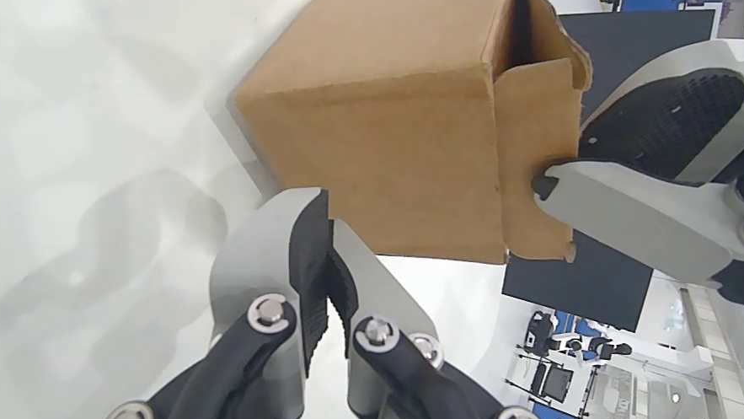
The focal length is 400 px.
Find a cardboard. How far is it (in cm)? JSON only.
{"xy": [422, 96], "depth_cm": 10.9}
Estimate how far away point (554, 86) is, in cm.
9.8
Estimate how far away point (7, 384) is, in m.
0.103
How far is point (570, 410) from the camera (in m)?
5.440
